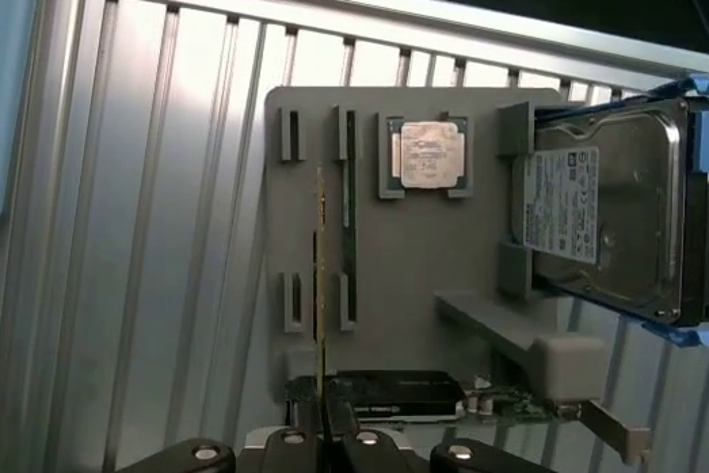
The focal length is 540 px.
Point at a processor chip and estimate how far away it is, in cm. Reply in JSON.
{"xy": [433, 145], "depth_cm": 35.2}
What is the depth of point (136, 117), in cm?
35.5
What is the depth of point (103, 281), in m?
0.358
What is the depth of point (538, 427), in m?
0.397
